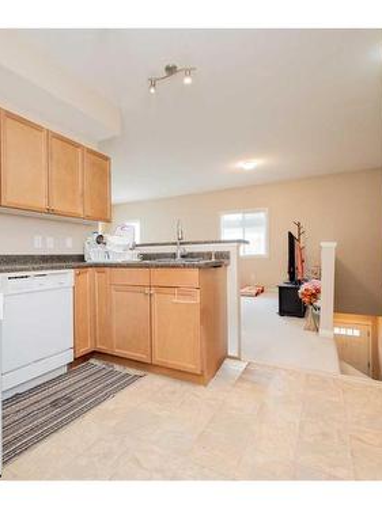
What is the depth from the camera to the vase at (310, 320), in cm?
367.4
